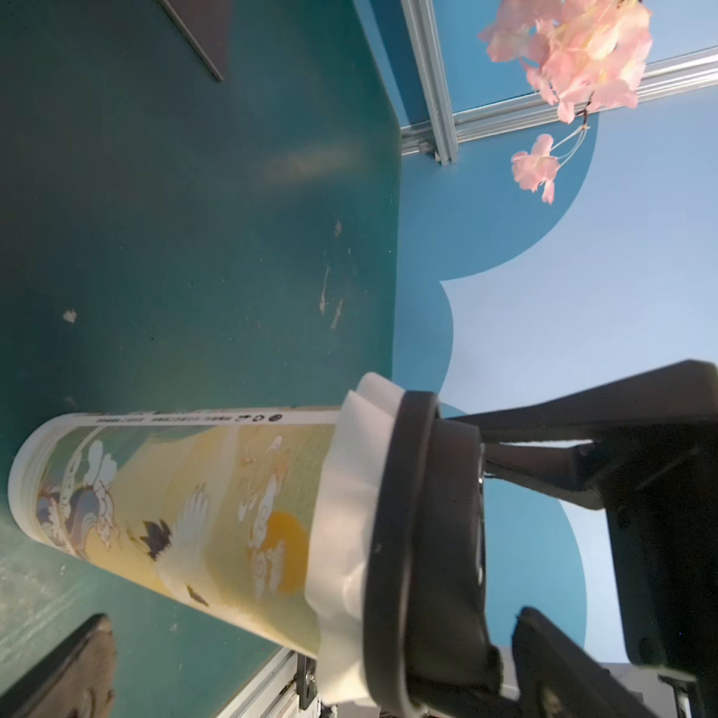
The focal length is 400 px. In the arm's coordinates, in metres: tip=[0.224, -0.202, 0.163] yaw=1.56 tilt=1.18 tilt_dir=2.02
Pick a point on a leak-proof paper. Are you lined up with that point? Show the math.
Leak-proof paper: at (347, 498)
Going straight down, the gripper lands at: (235, 578)
Error right in the picture ≈ 0.003 m
Error up in the picture ≈ 0.023 m
Picture right, in the arm's axes = (cos(yaw), sin(yaw)) = (cos(1.56), sin(1.56)) = (0.011, 1.000)
Picture up, in the arm's axes = (-sin(yaw), cos(yaw)) = (-1.000, 0.011)
Move = error right × picture right + error up × picture up = 0.003 × (0.011, 1.000) + 0.023 × (-1.000, 0.011) = (-0.023, 0.003) m
Target = tip + move = (0.224, -0.202) + (-0.023, 0.003) = (0.201, -0.199) m
Distance to move = √((-0.023)² + 0.003²) = 0.023 m
Lined up (within 0.02 m)? 0.023 ≥ 0.02, so no
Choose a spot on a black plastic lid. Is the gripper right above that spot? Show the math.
Black plastic lid: at (407, 545)
Going straight down, the gripper lands at: (235, 578)
Error right in the picture ≈ 0.002 m
Error up in the picture ≈ 0.016 m
Picture right, in the arm's axes = (cos(yaw), sin(yaw)) = (cos(1.56), sin(1.56)) = (0.011, 1.000)
Picture up, in the arm's axes = (-sin(yaw), cos(yaw)) = (-1.000, 0.011)
Move = error right × picture right + error up × picture up = 0.002 × (0.011, 1.000) + 0.016 × (-1.000, 0.011) = (-0.016, 0.002) m
Target = tip + move = (0.224, -0.202) + (-0.016, 0.002) = (0.208, -0.200) m
Distance to move = √((-0.016)² + 0.002²) = 0.016 m
Lined up (within 0.02 m)? 0.016 < 0.02, so yes
